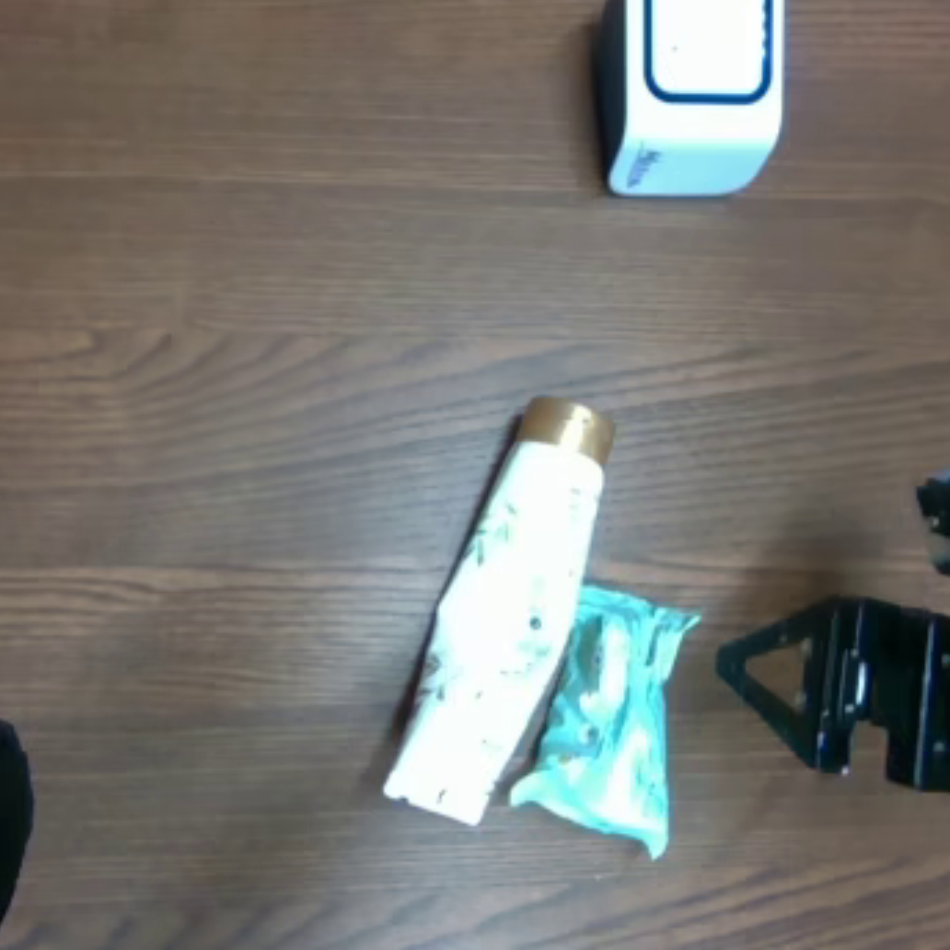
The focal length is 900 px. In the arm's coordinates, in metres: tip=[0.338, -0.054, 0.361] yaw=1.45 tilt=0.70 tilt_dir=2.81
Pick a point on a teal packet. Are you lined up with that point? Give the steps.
Teal packet: at (595, 780)
Where the gripper would land if lowered straight down: (351, 682)
Error right in the image ~ 0.115 m
Error up in the image ~ -0.044 m
Image right, in the arm's axes = (cos(yaw), sin(yaw)) = (cos(1.45), sin(1.45)) = (0.121, 0.993)
Image up, in the arm's axes = (-sin(yaw), cos(yaw)) = (-0.993, 0.121)
Move = error right * image right + error up * image up = 0.115 * (0.121, 0.993) + (-0.044) * (-0.993, 0.121) = (0.058, 0.109) m
New position = tip + move = (0.338, -0.054) + (0.058, 0.109) = (0.396, 0.055) m
Length of the move = sqrt(0.058**2 + 0.109**2) = 0.123 m
Lined up (within 0.02 m)? 0.123 >= 0.02, so no
